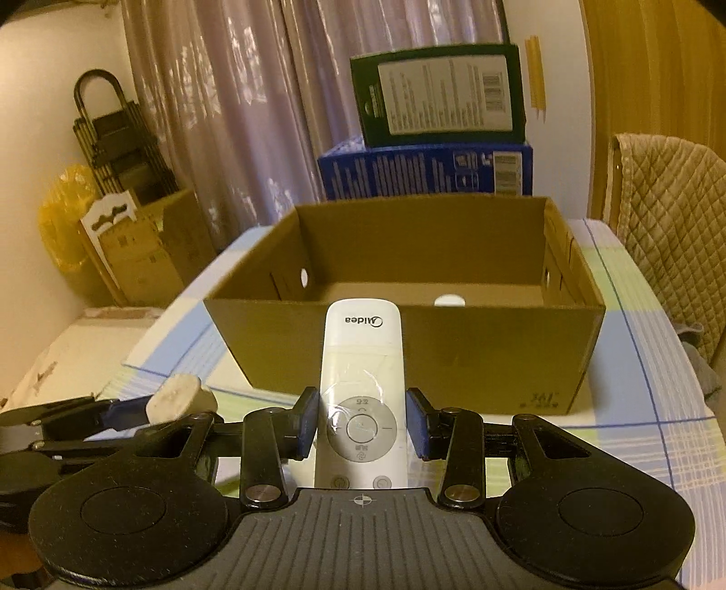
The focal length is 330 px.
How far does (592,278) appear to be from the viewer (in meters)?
0.21

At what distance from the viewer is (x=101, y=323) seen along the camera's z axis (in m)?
1.17

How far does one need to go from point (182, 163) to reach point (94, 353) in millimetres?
1174

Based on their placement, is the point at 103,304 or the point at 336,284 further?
the point at 103,304

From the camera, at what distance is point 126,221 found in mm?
1135

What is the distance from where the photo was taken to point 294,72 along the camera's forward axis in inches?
46.03

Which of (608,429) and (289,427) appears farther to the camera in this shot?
(608,429)

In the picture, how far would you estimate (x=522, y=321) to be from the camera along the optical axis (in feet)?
0.70

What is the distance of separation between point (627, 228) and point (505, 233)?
0.32m

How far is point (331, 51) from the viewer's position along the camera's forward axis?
1.08 m

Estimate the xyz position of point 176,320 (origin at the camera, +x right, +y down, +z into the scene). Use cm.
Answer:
(-31.8, 1.2, 52.2)

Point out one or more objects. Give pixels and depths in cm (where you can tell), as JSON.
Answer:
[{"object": "cardboard box", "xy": [408, 358]}, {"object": "white Midea remote", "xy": [361, 386], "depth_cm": 14.3}]

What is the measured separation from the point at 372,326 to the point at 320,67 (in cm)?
143.3

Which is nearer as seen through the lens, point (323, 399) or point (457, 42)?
point (323, 399)

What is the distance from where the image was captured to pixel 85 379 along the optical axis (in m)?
0.89

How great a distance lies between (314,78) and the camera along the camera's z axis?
1146 mm

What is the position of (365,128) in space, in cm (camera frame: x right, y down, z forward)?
(0.5, -23.4, 38.6)

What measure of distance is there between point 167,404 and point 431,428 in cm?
15.6
